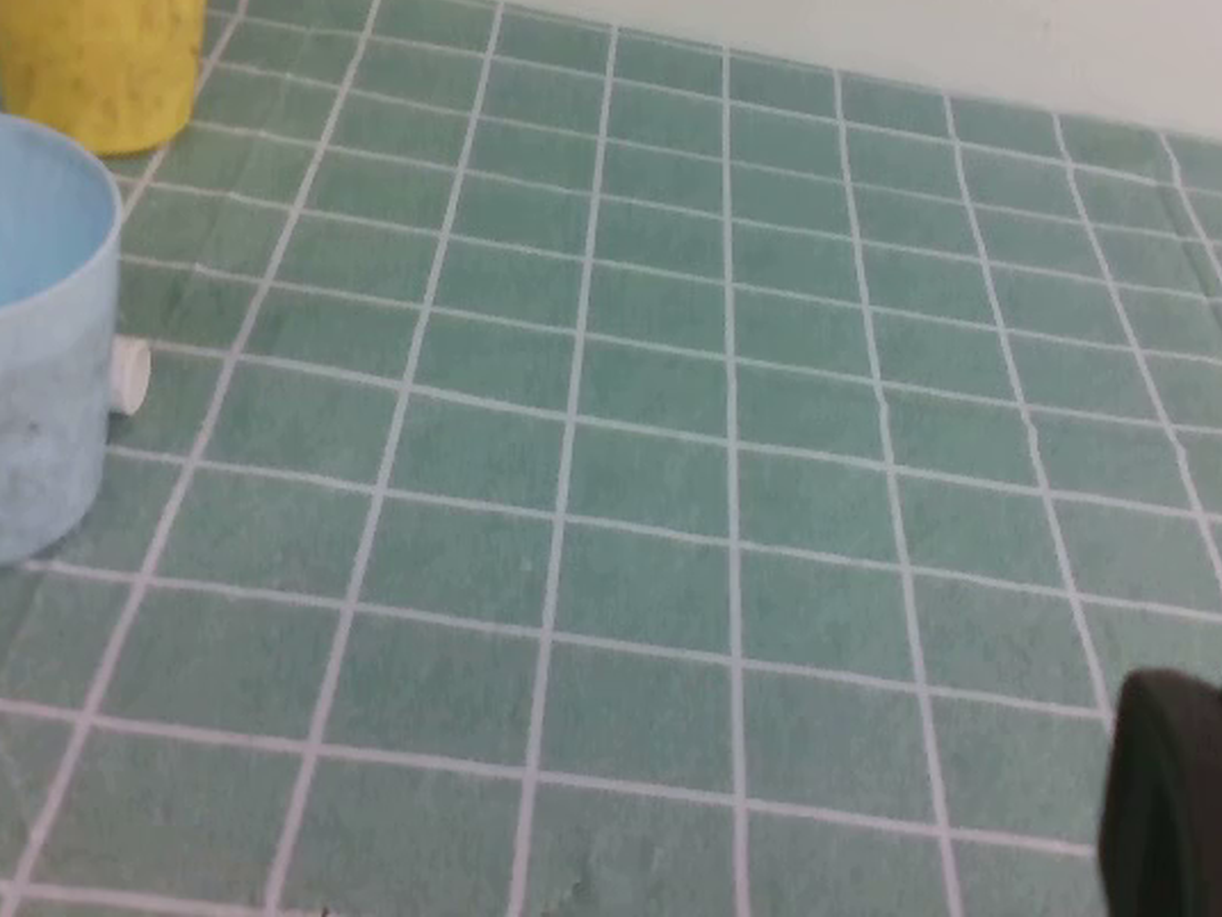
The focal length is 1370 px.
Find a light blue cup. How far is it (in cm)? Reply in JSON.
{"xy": [19, 370], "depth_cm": 28.5}
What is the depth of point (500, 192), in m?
0.496
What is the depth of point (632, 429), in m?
0.415
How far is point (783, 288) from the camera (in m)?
0.488
